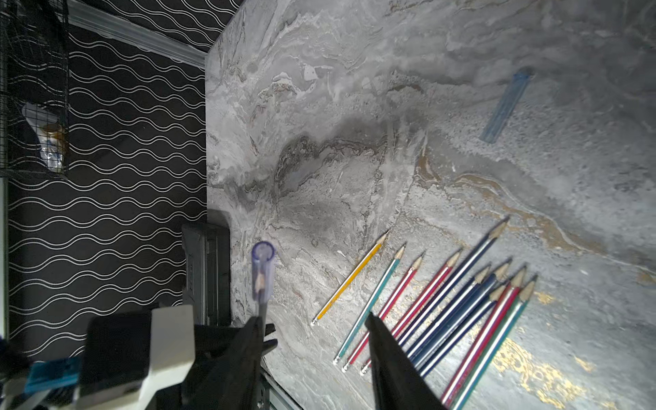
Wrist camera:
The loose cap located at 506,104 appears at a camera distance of 18 cm.
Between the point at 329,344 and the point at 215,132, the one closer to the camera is the point at 329,344.
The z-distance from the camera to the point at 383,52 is 26 cm.
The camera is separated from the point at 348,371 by 29 cm.
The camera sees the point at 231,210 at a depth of 55 cm.
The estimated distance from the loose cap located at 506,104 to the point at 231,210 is 52 cm.
